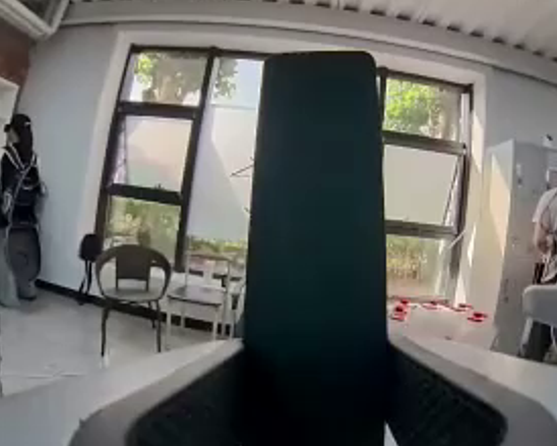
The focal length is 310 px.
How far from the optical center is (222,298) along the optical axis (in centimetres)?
223.8

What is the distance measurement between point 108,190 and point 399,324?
9.126 feet

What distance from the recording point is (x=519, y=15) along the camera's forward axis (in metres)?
1.68

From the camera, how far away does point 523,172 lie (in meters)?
1.81

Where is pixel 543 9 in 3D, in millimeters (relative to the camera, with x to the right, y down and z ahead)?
(1996, -1620, 1502)

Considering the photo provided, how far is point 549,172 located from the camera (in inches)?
70.28

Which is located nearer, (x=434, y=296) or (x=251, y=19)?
(x=251, y=19)

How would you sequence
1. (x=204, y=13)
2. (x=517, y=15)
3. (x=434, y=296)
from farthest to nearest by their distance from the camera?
(x=434, y=296) → (x=204, y=13) → (x=517, y=15)

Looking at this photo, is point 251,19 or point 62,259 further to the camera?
point 62,259

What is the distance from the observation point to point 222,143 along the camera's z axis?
2.71 meters

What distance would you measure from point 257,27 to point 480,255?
8.908 ft

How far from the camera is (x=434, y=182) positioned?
8.524 feet

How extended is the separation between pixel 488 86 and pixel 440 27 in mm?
704

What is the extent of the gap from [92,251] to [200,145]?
137.2 cm

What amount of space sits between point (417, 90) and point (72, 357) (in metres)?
3.48

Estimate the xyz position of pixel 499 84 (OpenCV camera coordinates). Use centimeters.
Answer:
(201.3, -126.1, 221.8)

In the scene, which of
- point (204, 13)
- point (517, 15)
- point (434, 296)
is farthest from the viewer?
point (434, 296)

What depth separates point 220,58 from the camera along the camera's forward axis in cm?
270.1

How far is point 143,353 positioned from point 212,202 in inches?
52.89

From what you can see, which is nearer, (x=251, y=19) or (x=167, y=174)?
(x=251, y=19)

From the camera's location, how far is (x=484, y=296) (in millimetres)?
2029

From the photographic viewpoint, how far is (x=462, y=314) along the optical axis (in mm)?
2032

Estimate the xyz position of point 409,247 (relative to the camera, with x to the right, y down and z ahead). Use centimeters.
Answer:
(118.8, 23.7, 263.7)
